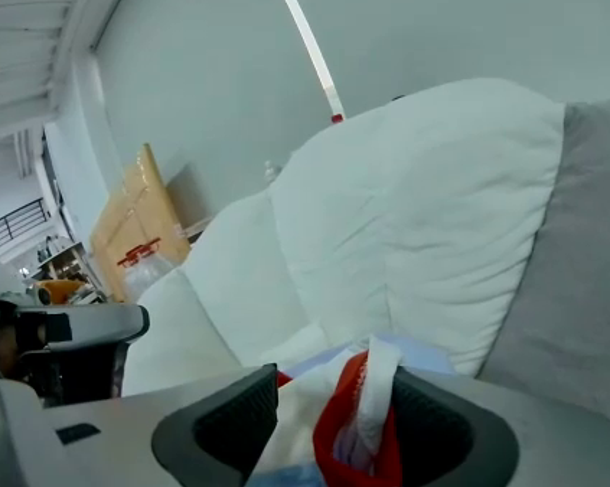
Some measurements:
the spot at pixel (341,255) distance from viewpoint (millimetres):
294
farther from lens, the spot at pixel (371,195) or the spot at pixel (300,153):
spot at pixel (300,153)
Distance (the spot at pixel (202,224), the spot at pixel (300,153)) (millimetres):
1191
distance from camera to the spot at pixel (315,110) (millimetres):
784
